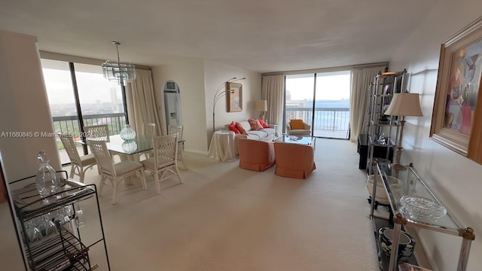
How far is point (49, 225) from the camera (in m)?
1.354
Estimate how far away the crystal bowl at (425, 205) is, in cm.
131.3
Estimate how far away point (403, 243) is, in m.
1.688
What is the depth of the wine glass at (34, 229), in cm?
127.1
